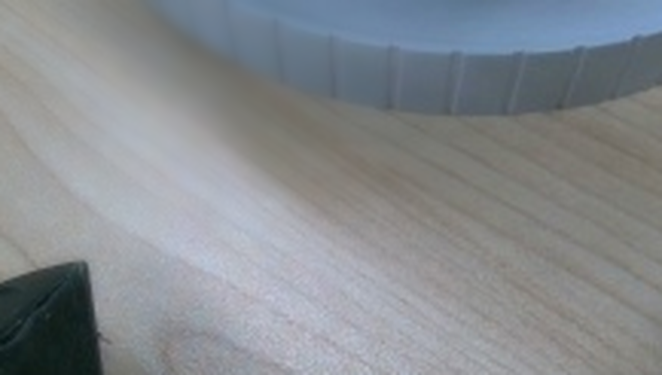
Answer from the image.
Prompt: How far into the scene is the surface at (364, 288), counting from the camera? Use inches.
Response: 4.0 in

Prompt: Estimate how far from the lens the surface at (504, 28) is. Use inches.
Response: 4.4 in

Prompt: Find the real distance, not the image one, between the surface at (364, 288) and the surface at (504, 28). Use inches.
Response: 1.9 in

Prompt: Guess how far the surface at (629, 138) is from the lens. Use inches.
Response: 4.5 in

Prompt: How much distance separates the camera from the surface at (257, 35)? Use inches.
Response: 4.6 in

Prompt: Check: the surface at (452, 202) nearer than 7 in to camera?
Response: Yes

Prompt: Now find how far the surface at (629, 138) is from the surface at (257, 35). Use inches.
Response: 2.7 in

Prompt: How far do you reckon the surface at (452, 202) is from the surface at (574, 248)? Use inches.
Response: 0.8 in

